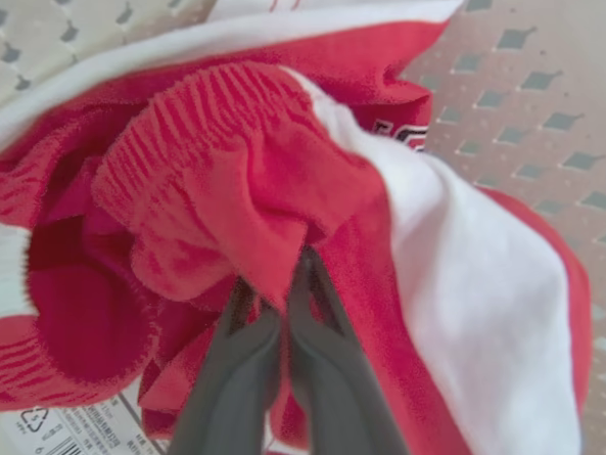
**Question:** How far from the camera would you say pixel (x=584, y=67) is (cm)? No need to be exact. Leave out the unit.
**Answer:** 12

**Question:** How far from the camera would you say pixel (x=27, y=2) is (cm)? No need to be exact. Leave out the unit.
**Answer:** 9

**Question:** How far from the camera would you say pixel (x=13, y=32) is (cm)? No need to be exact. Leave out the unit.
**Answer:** 9

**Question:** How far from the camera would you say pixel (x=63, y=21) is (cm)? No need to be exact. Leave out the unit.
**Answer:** 10

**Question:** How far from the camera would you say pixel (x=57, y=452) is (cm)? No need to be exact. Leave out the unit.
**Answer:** 19

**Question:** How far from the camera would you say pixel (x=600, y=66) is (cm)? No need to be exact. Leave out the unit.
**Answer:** 12

